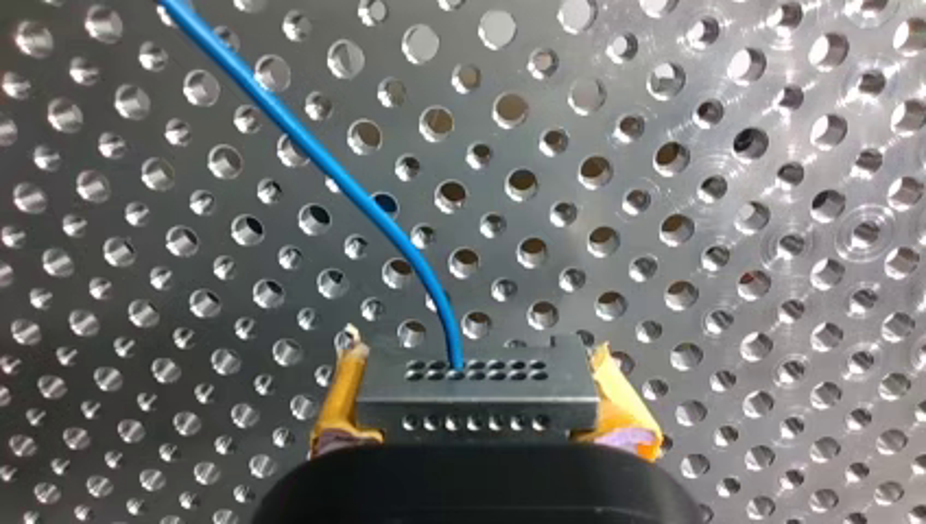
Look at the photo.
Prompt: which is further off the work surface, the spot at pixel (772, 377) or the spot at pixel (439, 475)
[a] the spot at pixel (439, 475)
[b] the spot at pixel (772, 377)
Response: a

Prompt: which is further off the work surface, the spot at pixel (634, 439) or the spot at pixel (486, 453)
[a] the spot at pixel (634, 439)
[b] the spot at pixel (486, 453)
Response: b

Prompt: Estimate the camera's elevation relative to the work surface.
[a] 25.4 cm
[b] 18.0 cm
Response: b

